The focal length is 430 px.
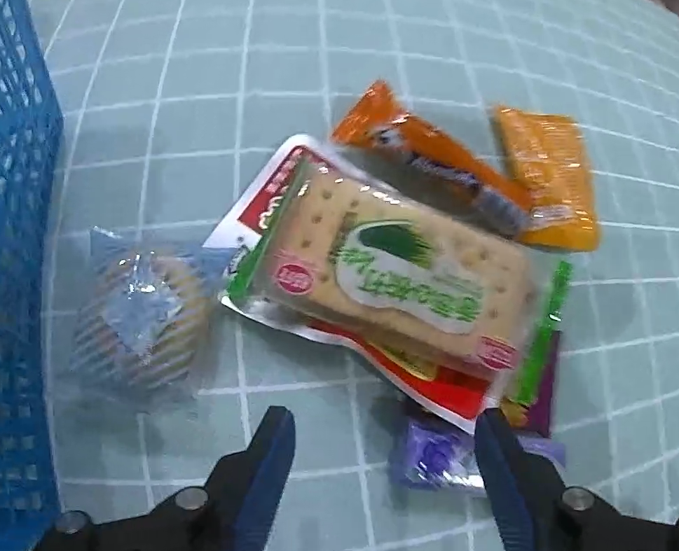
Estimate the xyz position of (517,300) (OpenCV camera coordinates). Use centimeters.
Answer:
(7.0, 0.9, 16.0)

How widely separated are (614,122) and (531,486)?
275mm

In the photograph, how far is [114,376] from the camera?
14.9 cm

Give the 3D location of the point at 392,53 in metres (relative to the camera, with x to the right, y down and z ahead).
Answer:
(0.027, -0.128, 0.222)

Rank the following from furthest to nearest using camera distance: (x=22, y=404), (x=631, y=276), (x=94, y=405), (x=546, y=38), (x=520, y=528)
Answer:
(x=546, y=38), (x=631, y=276), (x=94, y=405), (x=22, y=404), (x=520, y=528)

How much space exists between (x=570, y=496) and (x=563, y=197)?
17.7 cm

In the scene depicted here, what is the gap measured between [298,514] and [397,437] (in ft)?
0.167

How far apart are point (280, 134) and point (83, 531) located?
17.7 cm

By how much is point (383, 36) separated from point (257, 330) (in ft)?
0.596

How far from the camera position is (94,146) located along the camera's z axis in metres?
0.178

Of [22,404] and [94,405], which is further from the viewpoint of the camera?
[94,405]

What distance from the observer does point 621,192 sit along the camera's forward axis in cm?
22.4

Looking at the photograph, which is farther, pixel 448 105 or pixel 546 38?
pixel 546 38

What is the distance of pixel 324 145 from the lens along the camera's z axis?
19.6cm

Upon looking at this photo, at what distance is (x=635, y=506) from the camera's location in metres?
0.167

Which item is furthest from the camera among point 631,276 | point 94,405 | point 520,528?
point 631,276

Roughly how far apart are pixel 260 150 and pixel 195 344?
0.092m

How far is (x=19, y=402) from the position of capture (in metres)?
0.114

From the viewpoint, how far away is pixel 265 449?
0.298 ft

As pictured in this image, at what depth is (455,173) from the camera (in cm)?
18.1

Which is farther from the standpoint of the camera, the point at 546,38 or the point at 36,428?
the point at 546,38

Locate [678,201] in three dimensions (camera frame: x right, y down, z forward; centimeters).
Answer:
(24.2, -5.9, 23.6)

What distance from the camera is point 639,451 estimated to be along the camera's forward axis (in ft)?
0.578
